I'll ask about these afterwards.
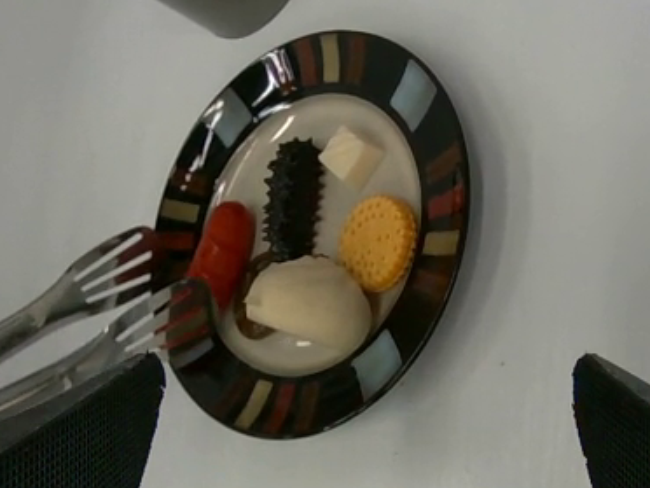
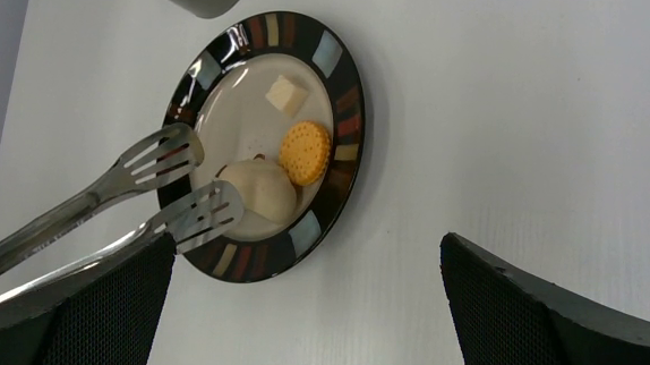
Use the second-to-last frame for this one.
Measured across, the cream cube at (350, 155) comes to 3 centimetres.
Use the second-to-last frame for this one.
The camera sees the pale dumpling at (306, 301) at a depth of 31 centimetres.
